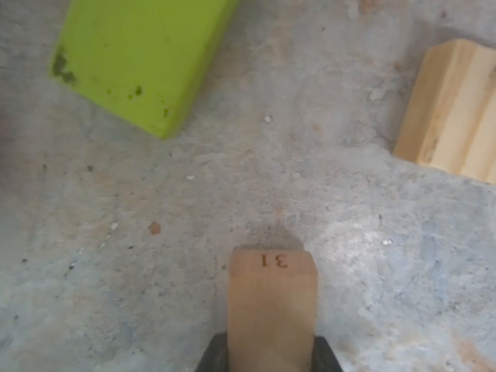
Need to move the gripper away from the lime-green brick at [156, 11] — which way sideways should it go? Right.
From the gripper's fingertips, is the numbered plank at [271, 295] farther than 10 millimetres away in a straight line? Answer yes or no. Yes.
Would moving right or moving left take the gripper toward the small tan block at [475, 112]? Right.
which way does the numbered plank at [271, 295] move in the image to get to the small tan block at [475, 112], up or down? Up.
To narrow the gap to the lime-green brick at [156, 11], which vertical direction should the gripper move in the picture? Up.
